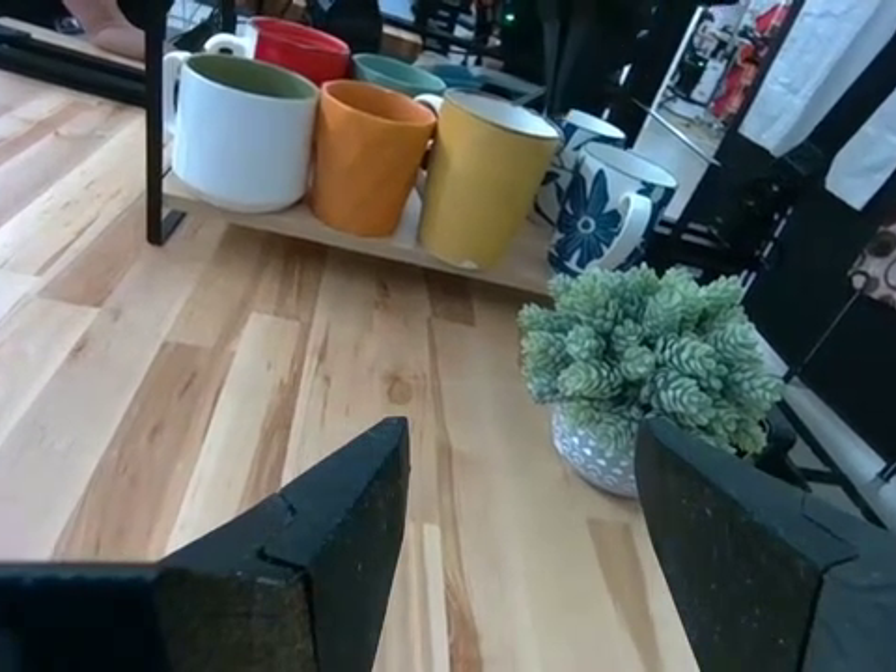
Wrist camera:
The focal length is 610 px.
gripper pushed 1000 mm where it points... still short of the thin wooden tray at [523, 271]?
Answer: Nope
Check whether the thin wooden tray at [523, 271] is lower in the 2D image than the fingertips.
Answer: Nope
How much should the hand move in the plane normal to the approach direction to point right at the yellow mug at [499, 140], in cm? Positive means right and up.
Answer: (0.5, 4.2)
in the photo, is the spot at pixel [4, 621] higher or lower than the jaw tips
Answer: Lower
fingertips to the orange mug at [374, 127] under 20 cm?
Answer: Nope
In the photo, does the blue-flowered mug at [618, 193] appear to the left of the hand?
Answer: Nope
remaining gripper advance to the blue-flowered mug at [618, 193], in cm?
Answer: 39.0
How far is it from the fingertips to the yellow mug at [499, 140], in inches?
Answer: 14.6
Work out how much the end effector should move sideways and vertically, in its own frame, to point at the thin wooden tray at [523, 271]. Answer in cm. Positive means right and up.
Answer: (3.0, -6.8)
